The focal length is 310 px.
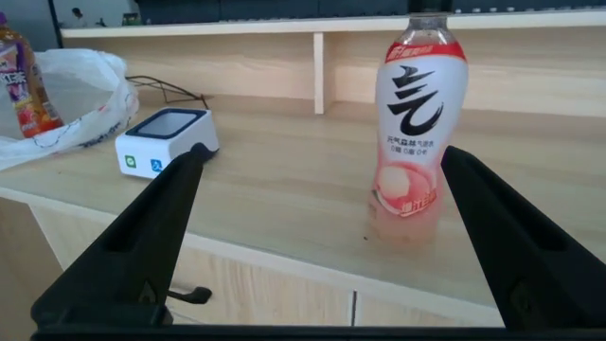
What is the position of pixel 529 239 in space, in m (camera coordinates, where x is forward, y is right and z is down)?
(0.078, 0.058, 0.017)

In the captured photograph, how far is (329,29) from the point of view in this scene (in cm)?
57.0

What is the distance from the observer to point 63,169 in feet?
1.537

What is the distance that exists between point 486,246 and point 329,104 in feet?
1.877

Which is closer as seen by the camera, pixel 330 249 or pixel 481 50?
pixel 330 249

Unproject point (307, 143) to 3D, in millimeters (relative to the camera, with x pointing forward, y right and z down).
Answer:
(478, 8, -41)

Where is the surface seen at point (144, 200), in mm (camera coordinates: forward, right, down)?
(89, -46, 9)

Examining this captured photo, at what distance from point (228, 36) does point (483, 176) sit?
74.0 centimetres

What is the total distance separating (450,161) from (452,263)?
0.531 ft

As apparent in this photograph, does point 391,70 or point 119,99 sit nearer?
point 391,70

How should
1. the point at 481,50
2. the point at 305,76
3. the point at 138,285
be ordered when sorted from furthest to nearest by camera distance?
the point at 305,76
the point at 481,50
the point at 138,285

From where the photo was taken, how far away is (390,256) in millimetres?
259

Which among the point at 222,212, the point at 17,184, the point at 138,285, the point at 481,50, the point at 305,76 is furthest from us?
the point at 305,76

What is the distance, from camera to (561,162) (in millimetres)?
399

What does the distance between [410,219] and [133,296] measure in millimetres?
243

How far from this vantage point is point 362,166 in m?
0.395

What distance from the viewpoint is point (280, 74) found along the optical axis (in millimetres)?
723

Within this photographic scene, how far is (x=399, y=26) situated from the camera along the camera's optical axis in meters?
0.533

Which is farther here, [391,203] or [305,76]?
[305,76]

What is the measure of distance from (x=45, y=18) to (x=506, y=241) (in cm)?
110.0

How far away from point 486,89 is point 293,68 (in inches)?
15.41

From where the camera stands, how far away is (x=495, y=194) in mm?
97

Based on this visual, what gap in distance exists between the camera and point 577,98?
514 millimetres
